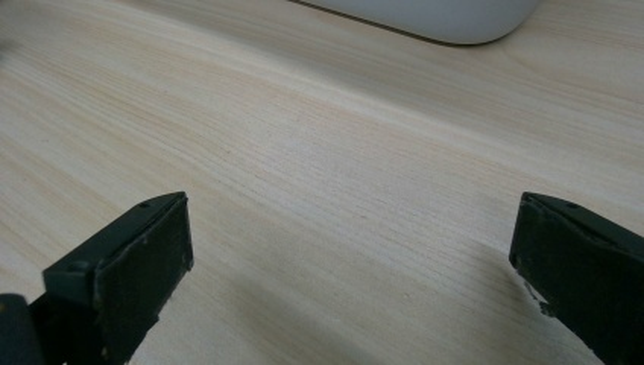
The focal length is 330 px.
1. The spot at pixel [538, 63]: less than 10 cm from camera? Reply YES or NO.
NO.
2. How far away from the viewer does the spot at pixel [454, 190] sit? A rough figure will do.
About 12 cm.
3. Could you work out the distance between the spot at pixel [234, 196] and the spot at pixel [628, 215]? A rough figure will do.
About 13 cm.
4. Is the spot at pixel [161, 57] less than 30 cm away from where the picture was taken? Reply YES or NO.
YES.
